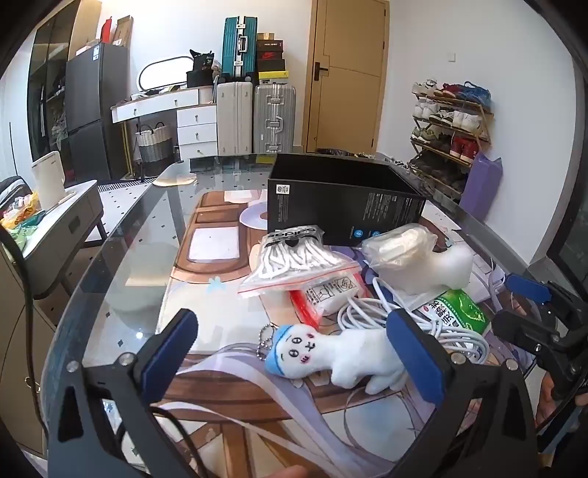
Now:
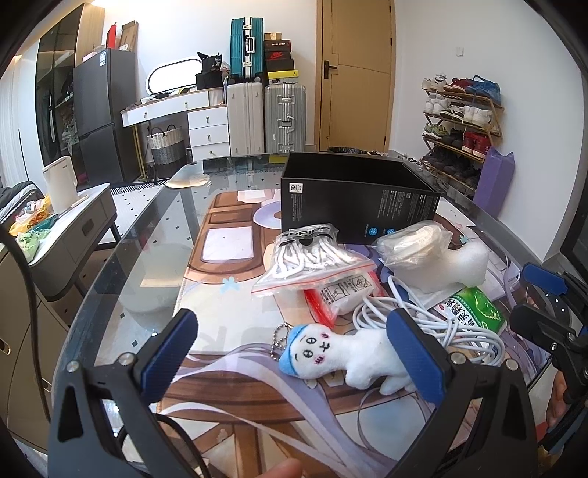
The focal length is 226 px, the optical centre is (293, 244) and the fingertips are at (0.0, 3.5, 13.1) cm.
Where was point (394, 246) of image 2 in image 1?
[379, 248]
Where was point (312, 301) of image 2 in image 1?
[297, 302]
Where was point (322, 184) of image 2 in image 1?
[308, 186]
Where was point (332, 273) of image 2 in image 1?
[317, 274]
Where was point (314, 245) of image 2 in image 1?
[300, 246]
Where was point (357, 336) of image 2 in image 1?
[342, 336]
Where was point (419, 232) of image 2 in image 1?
[404, 235]
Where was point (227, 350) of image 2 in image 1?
[214, 350]
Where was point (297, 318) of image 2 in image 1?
[282, 318]
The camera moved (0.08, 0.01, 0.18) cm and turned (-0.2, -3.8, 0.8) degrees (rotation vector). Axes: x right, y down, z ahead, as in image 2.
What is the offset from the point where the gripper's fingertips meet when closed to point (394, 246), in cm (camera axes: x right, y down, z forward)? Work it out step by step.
In image 1: (379, 248)
Lens distortion: small
Corrected for the turn = (379, 248) rotated by (0.2, 3.8, -0.8) degrees = (397, 246)
Parallax in x = 397 - 394 = 3 px, too small to triangulate
Depth by eye: about 15.9 cm
Right of the camera: about 7.7 cm
Down from the camera: about 0.1 cm
Offset = (right, down, depth) - fingertips = (7.7, 0.1, 15.9) - (0.0, 3.5, 13.1) = (7.7, -3.4, 2.8) cm
If I closed now, would that point be between the fingertips? no
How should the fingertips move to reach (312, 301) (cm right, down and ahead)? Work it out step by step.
In image 1: (297, 302)
Lens distortion: small
Corrected for the turn = (297, 302) rotated by (0.2, 3.8, -0.8) degrees = (313, 301)
Parallax in x = 313 - 312 = 1 px, too small to triangulate
Depth by eye: about 17.7 cm
Right of the camera = (x - centre x) * depth / focal length = (312 - 293) * 17.7 / 226 = 1.5 cm
Down from the camera = (y - centre y) * depth / focal length = (301 - 244) * 17.7 / 226 = 4.5 cm
Offset = (right, down, depth) - fingertips = (1.5, 4.5, 17.7) - (0.0, 3.5, 13.1) = (1.5, 1.0, 4.6) cm
If I closed now, would that point be between the fingertips? no
